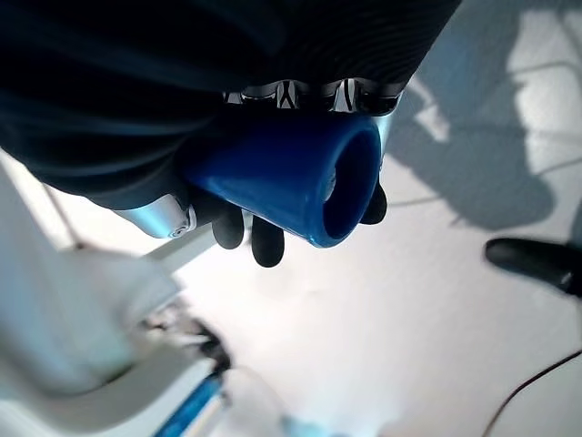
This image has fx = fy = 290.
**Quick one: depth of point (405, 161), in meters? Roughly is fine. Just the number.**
0.51

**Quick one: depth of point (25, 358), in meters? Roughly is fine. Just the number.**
0.21

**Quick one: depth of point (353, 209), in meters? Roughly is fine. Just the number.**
0.10

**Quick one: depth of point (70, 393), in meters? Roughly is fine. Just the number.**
0.24

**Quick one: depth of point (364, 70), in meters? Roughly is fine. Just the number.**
0.08

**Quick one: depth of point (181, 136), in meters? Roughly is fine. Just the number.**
0.06

